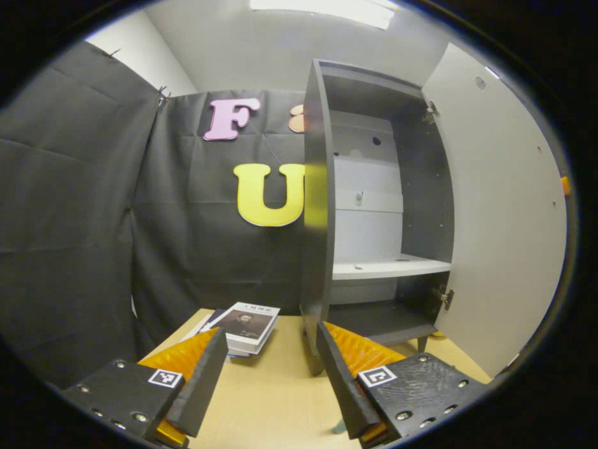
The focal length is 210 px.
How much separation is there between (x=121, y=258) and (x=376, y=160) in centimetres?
118.9

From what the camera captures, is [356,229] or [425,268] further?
[356,229]

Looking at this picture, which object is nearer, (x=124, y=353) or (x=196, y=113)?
(x=124, y=353)

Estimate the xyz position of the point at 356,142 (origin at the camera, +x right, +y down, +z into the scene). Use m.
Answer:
(0.232, -0.358, 0.715)

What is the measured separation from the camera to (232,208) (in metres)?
0.885

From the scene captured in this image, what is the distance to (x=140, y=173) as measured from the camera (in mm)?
782

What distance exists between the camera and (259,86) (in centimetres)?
213.8

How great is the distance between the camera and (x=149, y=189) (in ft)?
2.574

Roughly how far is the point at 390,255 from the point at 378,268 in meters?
0.323

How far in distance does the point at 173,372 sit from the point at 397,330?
556 millimetres

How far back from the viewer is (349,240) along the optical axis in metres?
0.692

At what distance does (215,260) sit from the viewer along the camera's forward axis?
859mm

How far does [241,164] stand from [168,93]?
922 millimetres

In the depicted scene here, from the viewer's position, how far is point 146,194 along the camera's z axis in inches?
30.70

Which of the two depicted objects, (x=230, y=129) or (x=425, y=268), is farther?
(x=230, y=129)

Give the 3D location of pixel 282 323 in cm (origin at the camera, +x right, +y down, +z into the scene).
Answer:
(-5.7, 46.7, 75.3)

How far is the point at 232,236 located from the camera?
876 millimetres

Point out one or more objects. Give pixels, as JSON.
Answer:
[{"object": "table", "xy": [264, 406]}]
